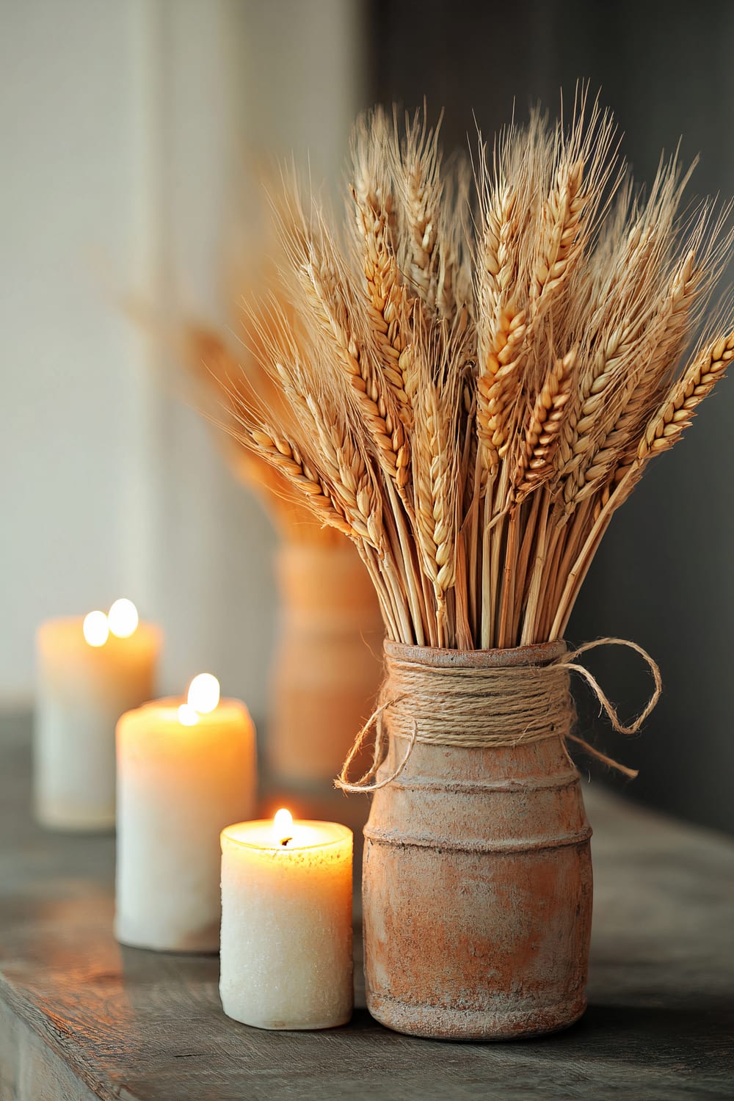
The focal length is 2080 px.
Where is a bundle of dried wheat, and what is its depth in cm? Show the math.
Location: (241, 458)
Edge pixels: (193, 324), (307, 544)
Apparent span = √((307 - 193)² + (544 - 324)²) = 248 px
Actual span ≈ 18.2 cm
Distance = focal length · actual span / apparent span = 2080 · 18.2 / 248 = 152.6 cm
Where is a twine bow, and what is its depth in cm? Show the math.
Location: (509, 713)
Edge pixels: (354, 740), (658, 678)
Apparent span = √((658 - 354)² + (740 - 678)²) = 310 px
Actual span ≈ 14.7 cm
Distance = focal length · actual span / apparent span = 2080 · 14.7 / 310 = 98.6 cm
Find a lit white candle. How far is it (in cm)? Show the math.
Location: (178, 815)
Edge pixels: (158, 947), (200, 674)
Apparent span = √((200 - 158)² + (947 - 674)²) = 276 px
Actual span ≈ 15.3 cm
Distance = focal length · actual span / apparent span = 2080 · 15.3 / 276 = 115.3 cm
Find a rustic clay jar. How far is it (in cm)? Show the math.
Location: (478, 881)
Edge pixels: (475, 1039), (482, 653)
Apparent span = √((482 - 475)² + (1039 - 653)²) = 386 px
Actual span ≈ 18.3 cm
Distance = focal length · actual span / apparent span = 2080 · 18.3 / 386 = 98.6 cm
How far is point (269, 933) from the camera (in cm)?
101.1
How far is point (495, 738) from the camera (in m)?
0.98
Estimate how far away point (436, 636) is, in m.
0.99
